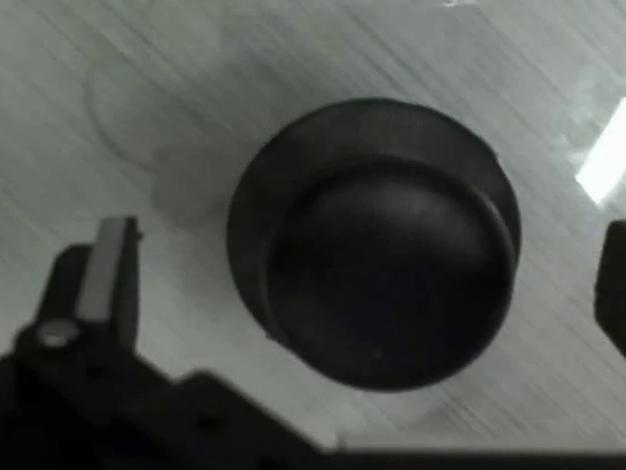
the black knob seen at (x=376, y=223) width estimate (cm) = 6
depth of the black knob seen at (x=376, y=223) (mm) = 156
